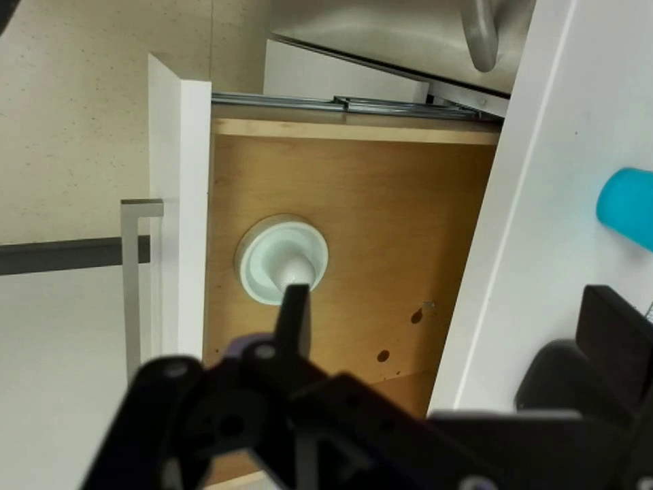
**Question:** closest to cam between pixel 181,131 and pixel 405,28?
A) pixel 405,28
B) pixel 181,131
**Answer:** B) pixel 181,131

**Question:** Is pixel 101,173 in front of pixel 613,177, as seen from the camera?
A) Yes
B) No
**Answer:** B) No

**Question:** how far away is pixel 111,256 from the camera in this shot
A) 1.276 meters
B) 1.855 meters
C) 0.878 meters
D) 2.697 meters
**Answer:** A) 1.276 meters

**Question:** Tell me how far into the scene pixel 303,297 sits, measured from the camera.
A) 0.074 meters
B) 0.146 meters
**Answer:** B) 0.146 meters

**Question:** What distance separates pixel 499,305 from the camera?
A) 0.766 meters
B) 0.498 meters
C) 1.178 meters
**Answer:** B) 0.498 meters

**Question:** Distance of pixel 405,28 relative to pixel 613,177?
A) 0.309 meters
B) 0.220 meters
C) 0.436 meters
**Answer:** A) 0.309 meters

